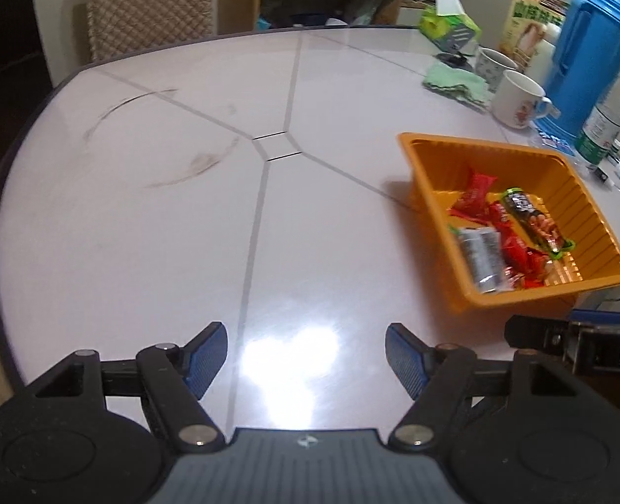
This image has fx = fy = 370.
Which is further into the scene, the spot at (546,502) or the spot at (599,92)?
spot at (599,92)
The spot at (574,212) is how far from the camera? Give it in millimeters. Number only.
399
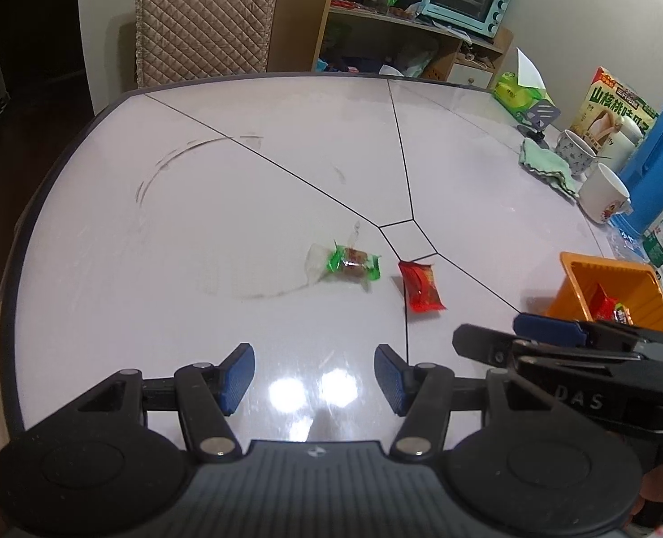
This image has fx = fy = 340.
Which is further into the scene, the spot at (369,47) or the spot at (172,153)?
spot at (369,47)
The spot at (409,277) is how far from the camera? Give it in millimeters. Number only.
266
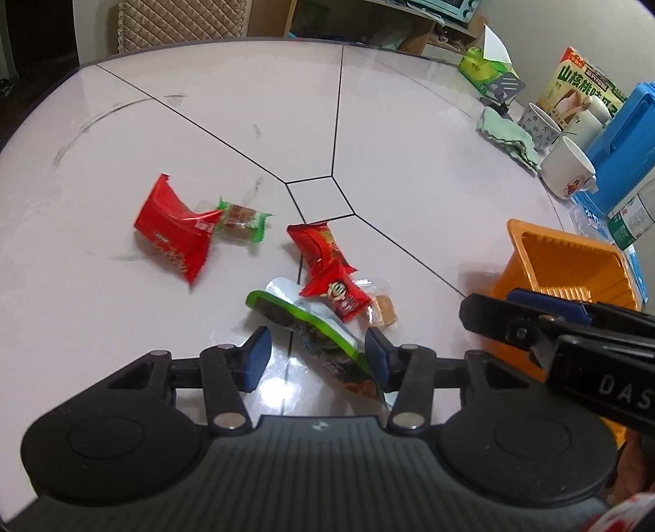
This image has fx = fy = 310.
Which is further into the scene, the spot at (441,267) or the spot at (555,104)?
spot at (555,104)
The spot at (86,131) is how far from the camera? Give it in millimeters. Number only.
227
